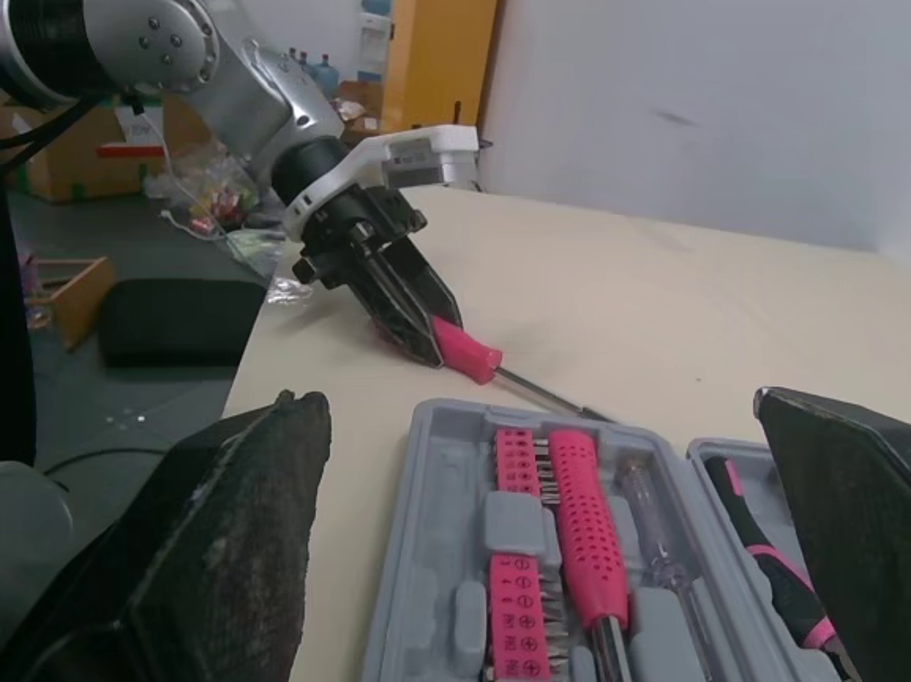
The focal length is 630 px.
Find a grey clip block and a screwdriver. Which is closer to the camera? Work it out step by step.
Grey clip block: pixel (471, 594), depth: about 20.1 cm
Screwdriver: pixel (464, 352), depth: about 34.7 cm
Depths: 20.1 < 34.7
Answer: grey clip block
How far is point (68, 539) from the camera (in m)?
0.350
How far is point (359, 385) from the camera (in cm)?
31.9
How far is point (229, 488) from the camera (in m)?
0.065
